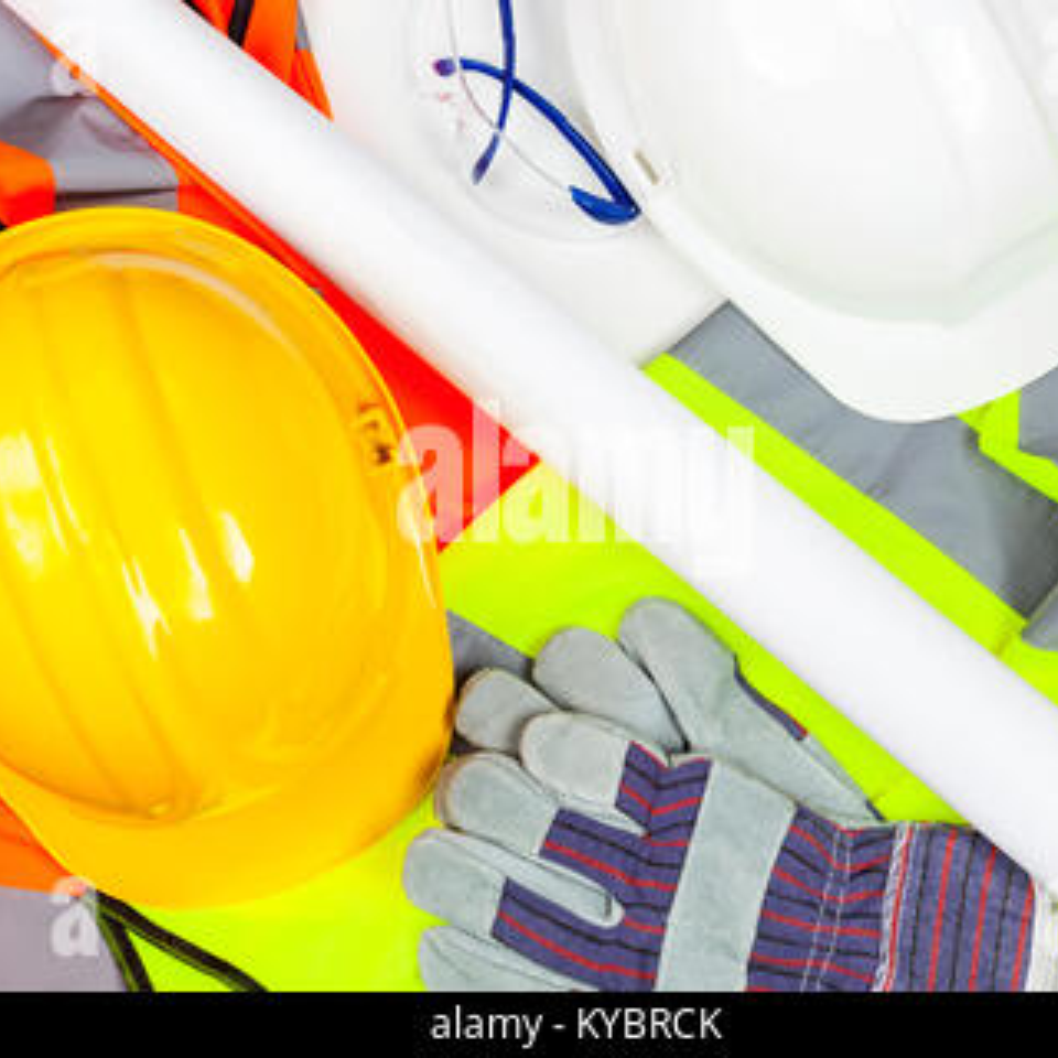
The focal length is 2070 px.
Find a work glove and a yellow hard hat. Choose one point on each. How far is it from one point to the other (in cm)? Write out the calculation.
Work glove: pixel (695, 844), depth ≈ 85.7 cm
Yellow hard hat: pixel (157, 553), depth ≈ 77.8 cm
Offset across the image ≈ 24.0 cm
Depth offset = 85.7 - 77.8 = 7.9 cm
Straight-line distance = sqrt(offset across the image^2 + depth offset^2) = sqrt(24.0^2 + 7.9^2) = 25.3 cm
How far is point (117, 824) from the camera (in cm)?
83.5
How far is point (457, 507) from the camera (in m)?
0.916
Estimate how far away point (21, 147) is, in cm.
90.7
